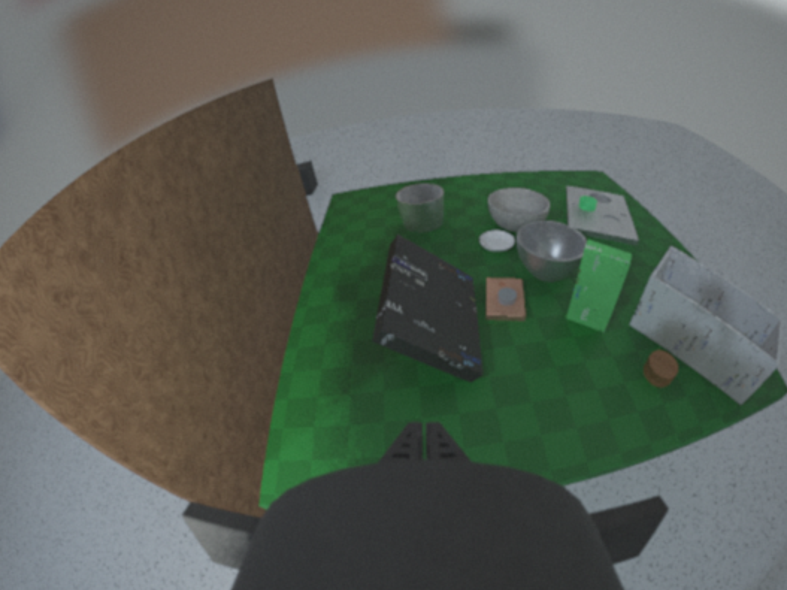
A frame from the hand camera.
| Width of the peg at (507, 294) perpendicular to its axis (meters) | 0.03 |
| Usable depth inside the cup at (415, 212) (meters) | 0.06 |
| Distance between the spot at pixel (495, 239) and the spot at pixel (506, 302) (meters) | 0.18 |
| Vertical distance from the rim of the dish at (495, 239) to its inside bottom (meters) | 0.01 |
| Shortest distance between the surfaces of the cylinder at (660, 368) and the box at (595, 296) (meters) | 0.07 |
